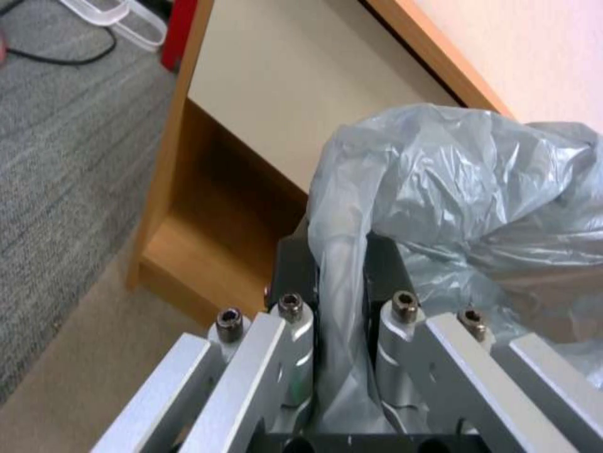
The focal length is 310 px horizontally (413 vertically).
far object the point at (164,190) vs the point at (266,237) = the point at (266,237)
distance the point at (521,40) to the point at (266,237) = 53.5 cm
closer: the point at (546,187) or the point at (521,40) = the point at (546,187)
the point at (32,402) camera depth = 34.1 cm
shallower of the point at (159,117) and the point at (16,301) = the point at (16,301)
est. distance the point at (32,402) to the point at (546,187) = 48.2 cm
